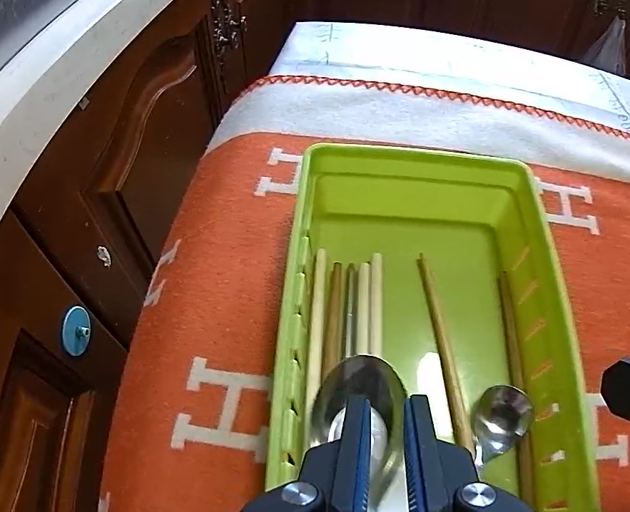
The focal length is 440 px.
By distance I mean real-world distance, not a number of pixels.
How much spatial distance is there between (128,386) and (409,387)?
143mm

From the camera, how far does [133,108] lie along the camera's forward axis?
0.36 meters

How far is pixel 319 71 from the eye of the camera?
1.163 feet

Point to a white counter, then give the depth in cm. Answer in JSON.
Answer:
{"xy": [25, 115], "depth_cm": 19.3}

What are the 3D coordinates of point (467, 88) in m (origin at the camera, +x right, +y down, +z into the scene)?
(0.125, -0.145, 0.339)

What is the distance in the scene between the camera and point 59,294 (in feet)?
0.89

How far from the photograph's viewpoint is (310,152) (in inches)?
8.52

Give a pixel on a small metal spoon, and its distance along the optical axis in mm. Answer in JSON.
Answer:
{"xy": [501, 412], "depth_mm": 166}

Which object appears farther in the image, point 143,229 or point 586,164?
point 143,229

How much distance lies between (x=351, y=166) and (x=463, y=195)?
0.208ft

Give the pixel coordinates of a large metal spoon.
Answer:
(360, 386)

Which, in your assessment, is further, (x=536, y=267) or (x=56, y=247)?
(x=56, y=247)

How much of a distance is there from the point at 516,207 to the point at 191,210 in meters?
0.19

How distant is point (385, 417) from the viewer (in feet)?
0.53

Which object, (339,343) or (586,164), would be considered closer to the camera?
(339,343)

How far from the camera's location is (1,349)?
0.21 metres

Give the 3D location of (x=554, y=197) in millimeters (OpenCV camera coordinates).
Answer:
(156, -42, 259)

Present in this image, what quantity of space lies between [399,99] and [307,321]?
204mm

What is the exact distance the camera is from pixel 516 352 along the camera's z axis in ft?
0.63

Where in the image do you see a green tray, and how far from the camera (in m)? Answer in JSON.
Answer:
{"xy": [537, 215], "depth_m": 0.192}

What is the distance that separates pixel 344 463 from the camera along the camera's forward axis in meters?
0.09
